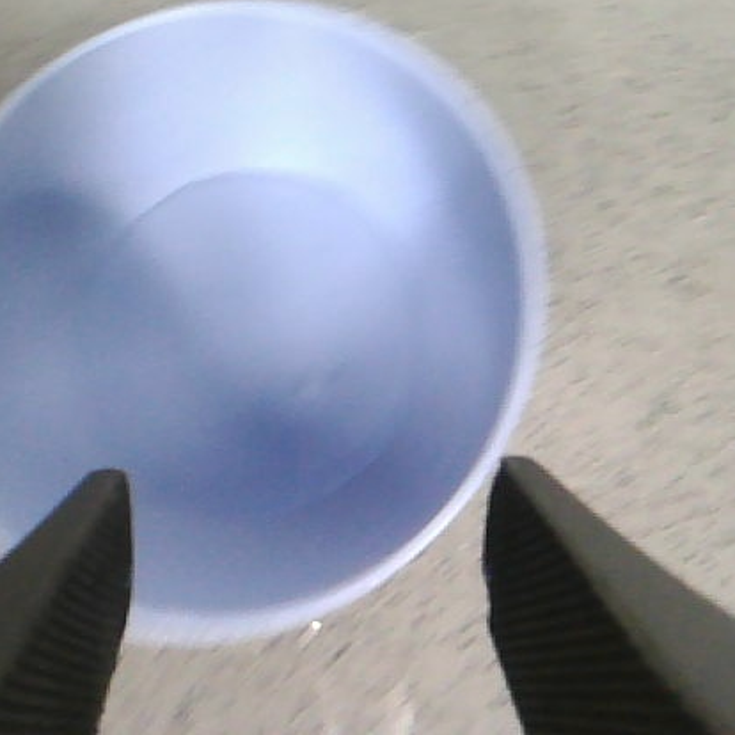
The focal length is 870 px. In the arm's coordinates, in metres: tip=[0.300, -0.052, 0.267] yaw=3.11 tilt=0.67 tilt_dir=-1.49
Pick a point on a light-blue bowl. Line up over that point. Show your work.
Light-blue bowl: at (228, 263)
Where the gripper would land: (354, 542)
Error right in the picture ≈ -0.039 m
Error up in the picture ≈ 0.089 m
Picture right, in the arm's axes = (cos(yaw), sin(yaw)) = (cos(3.11), sin(3.11)) = (-1.000, 0.032)
Picture up, in the arm's axes = (-sin(yaw), cos(yaw)) = (-0.032, -1.000)
Move = error right × picture right + error up × picture up = -0.039 × (-1.000, 0.032) + 0.089 × (-0.032, -1.000) = (0.036, -0.090) m
New position = tip + move = (0.300, -0.052) + (0.036, -0.090) = (0.336, -0.142) m
Distance to move = √(0.036² + (-0.090)²) = 0.097 m
Lined up before moving (within 0.02 m)? 0.097 ≥ 0.02, so no
